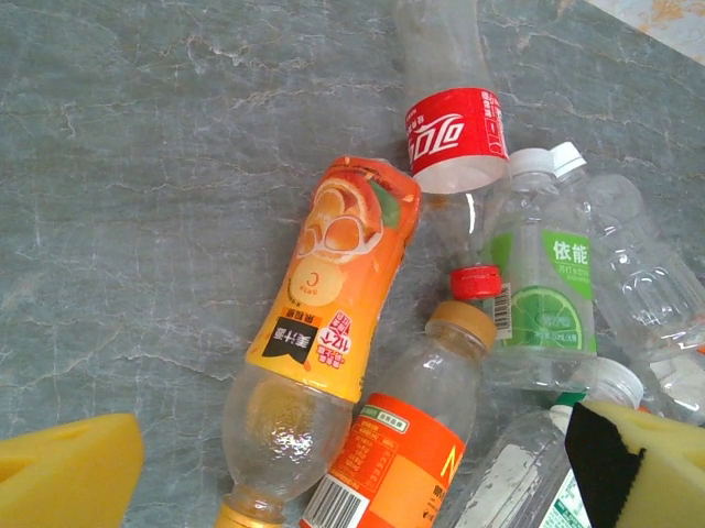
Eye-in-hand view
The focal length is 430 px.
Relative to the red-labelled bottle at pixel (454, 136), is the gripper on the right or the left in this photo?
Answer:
left
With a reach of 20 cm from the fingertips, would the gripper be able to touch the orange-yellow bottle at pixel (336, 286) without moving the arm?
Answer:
yep
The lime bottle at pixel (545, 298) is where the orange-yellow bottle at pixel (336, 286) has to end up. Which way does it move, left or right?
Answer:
right
